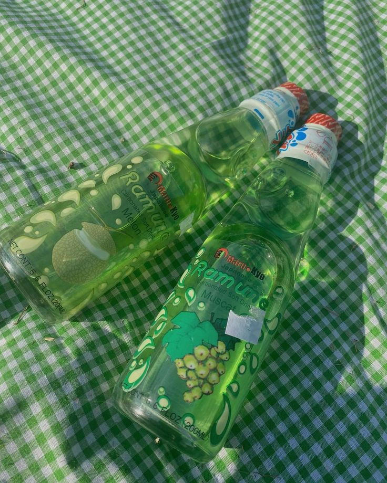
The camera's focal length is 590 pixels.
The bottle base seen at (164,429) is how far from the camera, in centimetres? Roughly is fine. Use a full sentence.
The distance between the lens and the bottle base seen at (164,429) is 30 centimetres.
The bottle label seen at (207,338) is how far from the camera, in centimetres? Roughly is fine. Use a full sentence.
The distance between the lens and the bottle label seen at (207,338) is 30 centimetres.
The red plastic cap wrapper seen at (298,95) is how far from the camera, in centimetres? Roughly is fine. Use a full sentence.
The distance between the lens and the red plastic cap wrapper seen at (298,95) is 40 centimetres.
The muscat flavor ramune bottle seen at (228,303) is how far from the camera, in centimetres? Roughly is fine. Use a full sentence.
The distance between the lens and the muscat flavor ramune bottle seen at (228,303) is 31 centimetres.
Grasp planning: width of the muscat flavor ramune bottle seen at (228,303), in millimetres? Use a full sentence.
The breadth of the muscat flavor ramune bottle seen at (228,303) is about 57 millimetres.
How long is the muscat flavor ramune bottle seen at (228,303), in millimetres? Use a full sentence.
The longest measurement of the muscat flavor ramune bottle seen at (228,303) is around 192 millimetres.
